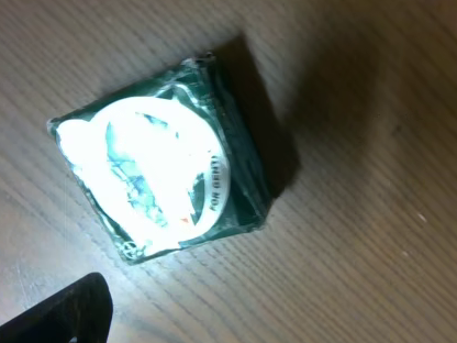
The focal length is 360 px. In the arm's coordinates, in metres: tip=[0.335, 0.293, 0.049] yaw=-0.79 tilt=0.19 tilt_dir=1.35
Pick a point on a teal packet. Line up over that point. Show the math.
Teal packet: at (158, 151)
Spot straight below the gripper: (295, 212)
Offset right in the image ≈ -0.043 m
Offset up in the image ≈ 0.032 m
Image right, in the arm's axes = (cos(yaw), sin(yaw)) = (cos(-0.79), sin(-0.79)) = (0.704, -0.710)
Image up, in the arm's axes = (-sin(yaw), cos(yaw)) = (0.710, 0.704)
Move = offset right * image right + offset up * image up = -0.043 * (0.704, -0.710) + 0.032 * (0.710, 0.704) = (-0.008, 0.053) m
Goal = tip + move = (0.335, 0.293) + (-0.008, 0.053) = (0.327, 0.346) m
Distance to move = sqrt((-0.008)^2 + 0.053^2) = 0.054 m
Lined up before the move (within 0.02 m)? 0.054 >= 0.02, so no
